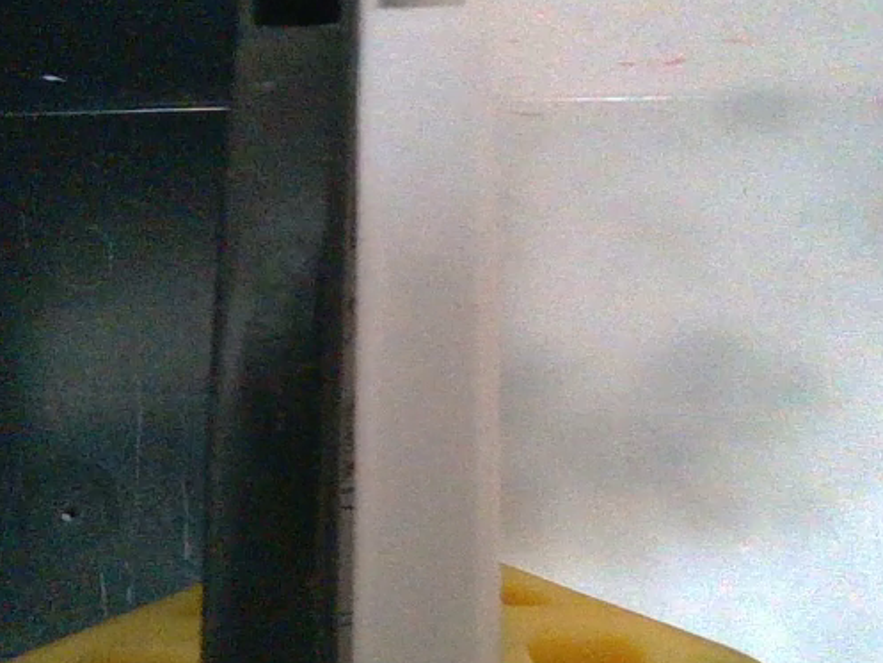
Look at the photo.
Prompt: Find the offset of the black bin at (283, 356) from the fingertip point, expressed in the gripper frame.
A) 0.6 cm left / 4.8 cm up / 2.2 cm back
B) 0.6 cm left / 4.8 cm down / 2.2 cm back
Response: A)

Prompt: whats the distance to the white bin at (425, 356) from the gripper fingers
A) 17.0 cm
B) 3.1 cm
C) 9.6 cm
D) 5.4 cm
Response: D)

